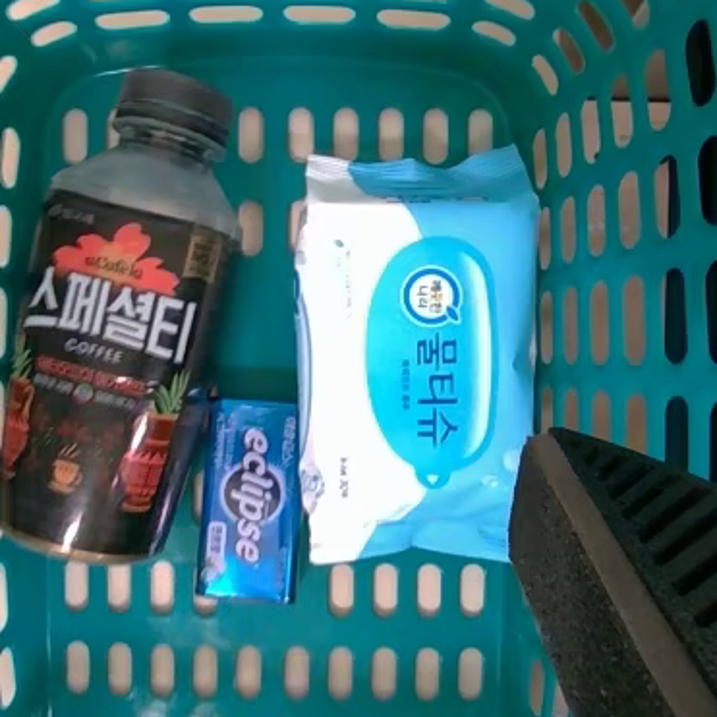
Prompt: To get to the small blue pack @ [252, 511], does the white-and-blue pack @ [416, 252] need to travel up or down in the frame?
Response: Down

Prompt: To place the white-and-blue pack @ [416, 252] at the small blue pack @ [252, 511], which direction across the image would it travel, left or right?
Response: Left

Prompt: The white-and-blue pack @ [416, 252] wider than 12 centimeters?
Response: No

